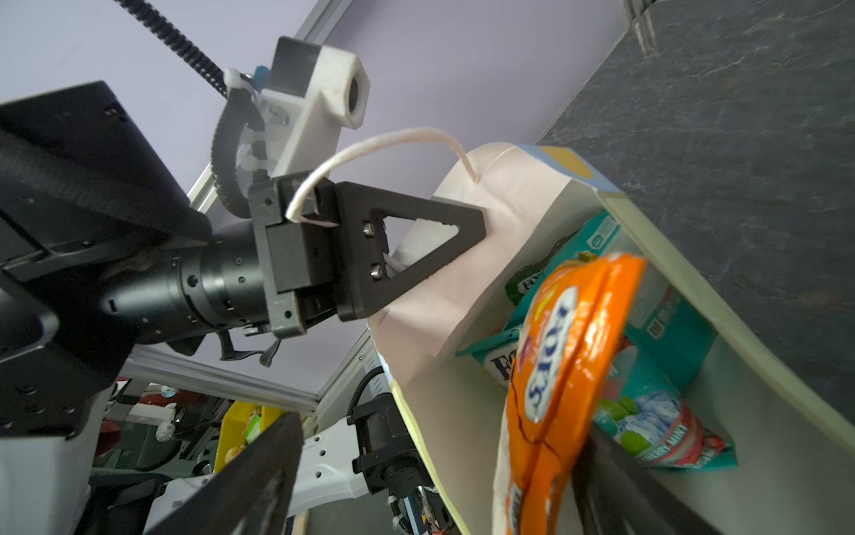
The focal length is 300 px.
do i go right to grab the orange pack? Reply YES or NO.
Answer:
YES
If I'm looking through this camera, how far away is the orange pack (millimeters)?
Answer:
about 72 millimeters
